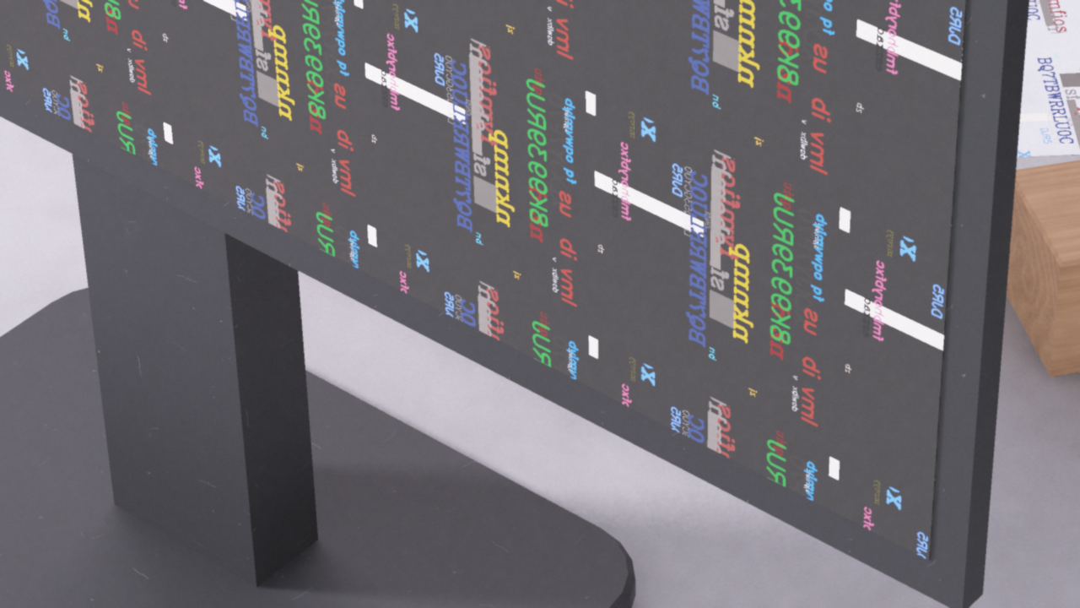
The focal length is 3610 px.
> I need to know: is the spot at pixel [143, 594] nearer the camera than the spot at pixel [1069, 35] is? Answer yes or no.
Yes
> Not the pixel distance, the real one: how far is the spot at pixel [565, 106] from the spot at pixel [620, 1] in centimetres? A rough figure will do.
The vector from the spot at pixel [565, 106] to the spot at pixel [620, 1] has a length of 4 centimeters.
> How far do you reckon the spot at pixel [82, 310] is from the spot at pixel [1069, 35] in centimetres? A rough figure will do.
Going straight from the spot at pixel [82, 310] to the spot at pixel [1069, 35] covers 35 centimeters.
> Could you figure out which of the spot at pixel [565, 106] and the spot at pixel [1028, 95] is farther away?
Of the spot at pixel [565, 106] and the spot at pixel [1028, 95], the one with the larger depth is the spot at pixel [1028, 95].
